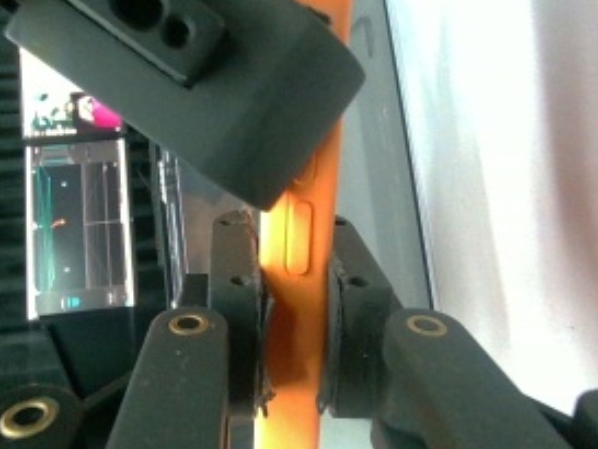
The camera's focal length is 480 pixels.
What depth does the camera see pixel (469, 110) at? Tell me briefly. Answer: Seen from the camera, pixel (469, 110) lies at a depth of 17.5 cm.
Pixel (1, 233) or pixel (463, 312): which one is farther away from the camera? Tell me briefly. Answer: Of pixel (1, 233) and pixel (463, 312), the one farther from the camera is pixel (1, 233).
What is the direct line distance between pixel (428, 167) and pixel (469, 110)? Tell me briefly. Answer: As the crow flies, pixel (428, 167) to pixel (469, 110) is 3.2 cm.
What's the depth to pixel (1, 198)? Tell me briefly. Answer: Pixel (1, 198) appears at a camera distance of 187.7 cm.
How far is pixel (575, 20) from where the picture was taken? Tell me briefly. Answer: Pixel (575, 20) sits 13.3 cm from the camera.
